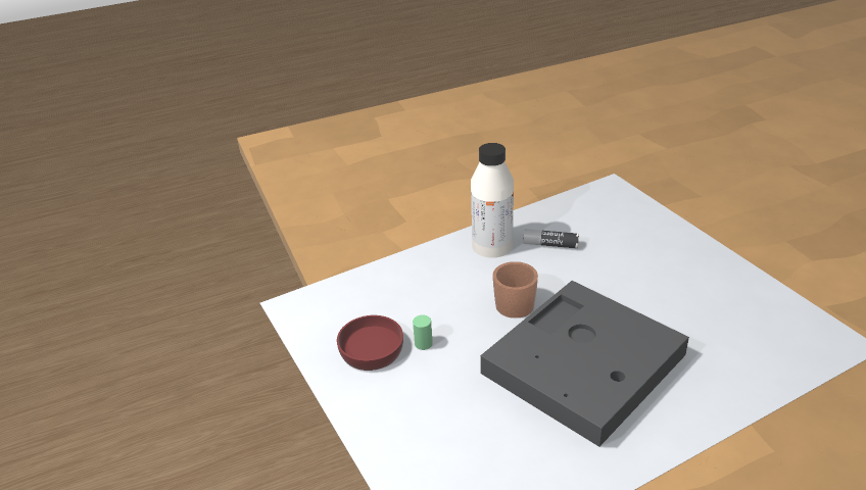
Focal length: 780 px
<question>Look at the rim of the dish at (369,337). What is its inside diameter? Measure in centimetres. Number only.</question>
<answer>6</answer>
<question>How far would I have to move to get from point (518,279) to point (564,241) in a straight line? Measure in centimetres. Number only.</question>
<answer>10</answer>
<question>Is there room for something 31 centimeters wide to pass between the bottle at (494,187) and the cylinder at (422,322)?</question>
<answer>no</answer>
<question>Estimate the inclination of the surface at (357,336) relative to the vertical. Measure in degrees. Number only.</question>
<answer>89</answer>
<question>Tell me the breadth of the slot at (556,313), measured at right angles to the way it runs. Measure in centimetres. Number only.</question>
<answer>3</answer>
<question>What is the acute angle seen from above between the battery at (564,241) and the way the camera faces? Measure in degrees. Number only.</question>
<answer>75</answer>
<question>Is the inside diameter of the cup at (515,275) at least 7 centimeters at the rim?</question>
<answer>no</answer>
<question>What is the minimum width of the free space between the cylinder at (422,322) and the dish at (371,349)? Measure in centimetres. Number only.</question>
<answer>1</answer>
